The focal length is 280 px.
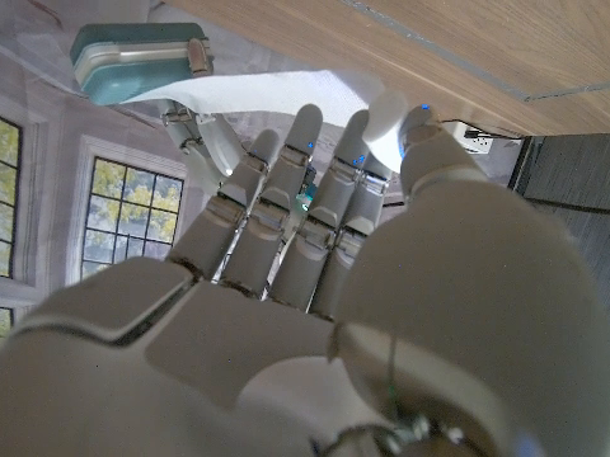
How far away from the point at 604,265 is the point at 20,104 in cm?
229.6

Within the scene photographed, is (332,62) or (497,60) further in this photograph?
(332,62)

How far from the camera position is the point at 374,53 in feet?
1.74

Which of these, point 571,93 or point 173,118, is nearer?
point 173,118

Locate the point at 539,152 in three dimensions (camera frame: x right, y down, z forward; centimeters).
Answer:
(138.2, -41.1, 172.6)

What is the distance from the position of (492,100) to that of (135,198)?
0.76 m

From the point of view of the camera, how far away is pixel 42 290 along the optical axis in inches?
22.58

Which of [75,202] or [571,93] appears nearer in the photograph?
[571,93]

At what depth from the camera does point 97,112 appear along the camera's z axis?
1.747 feet

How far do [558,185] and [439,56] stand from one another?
167.1 centimetres

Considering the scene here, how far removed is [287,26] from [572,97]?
50.1cm

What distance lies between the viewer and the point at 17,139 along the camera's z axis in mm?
505

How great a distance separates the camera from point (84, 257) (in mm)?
579

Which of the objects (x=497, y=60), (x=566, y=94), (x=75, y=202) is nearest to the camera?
(x=497, y=60)

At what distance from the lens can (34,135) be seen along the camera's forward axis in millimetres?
511

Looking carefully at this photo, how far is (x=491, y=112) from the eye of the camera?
2.159 feet

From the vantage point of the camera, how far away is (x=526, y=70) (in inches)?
18.13

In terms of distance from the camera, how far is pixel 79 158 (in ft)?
1.76

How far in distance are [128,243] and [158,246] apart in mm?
57

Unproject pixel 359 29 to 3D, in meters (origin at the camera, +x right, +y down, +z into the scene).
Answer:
(0.085, -0.292, 0.462)

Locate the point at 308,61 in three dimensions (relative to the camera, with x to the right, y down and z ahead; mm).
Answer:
(6, -342, 639)

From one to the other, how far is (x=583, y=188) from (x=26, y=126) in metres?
2.25

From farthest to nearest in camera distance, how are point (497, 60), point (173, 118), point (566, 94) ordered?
point (566, 94) → point (497, 60) → point (173, 118)
